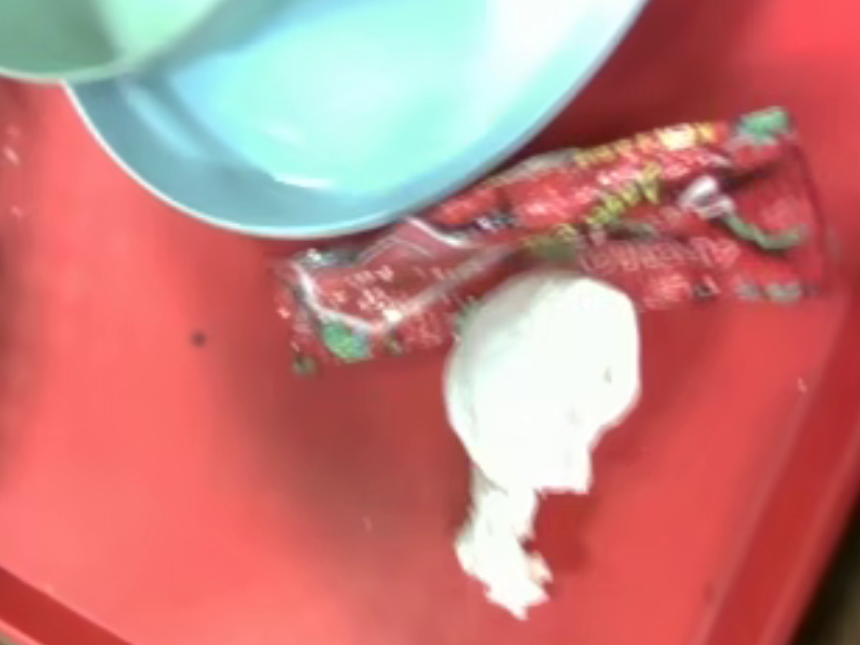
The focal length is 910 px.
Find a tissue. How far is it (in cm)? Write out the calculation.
Pixel: (537, 397)
Opposite edges: (445, 395), (589, 462)
Size in the image = sqrt((589 - 445)^2 + (462 - 395)^2) = 159 px
Actual size: about 3.7 cm
Depth = focal length * actual size / size in the image = 910 * 3.7 / 159 = 21.2 cm
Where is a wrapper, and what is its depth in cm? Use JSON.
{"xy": [587, 221], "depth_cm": 20.3}
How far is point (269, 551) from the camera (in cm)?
27.5
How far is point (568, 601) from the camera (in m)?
0.23
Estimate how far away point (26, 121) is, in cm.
29.9
